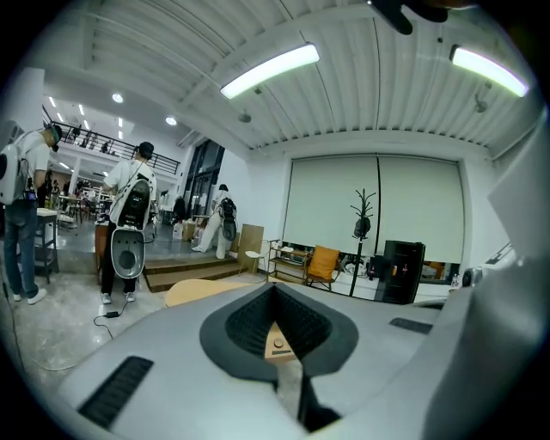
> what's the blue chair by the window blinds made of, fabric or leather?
the chair is orange, material unclear
> i need the depth for the tabletop at x=193, y=292
In m, please. Roughly is fine. Number only.
0.8
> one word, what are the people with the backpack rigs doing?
standing
> Tell me which of the spot at x=337, y=128 and the spot at x=240, y=144 is more distant from the lens.
spot at x=240, y=144
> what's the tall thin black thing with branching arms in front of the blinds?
a coat rack
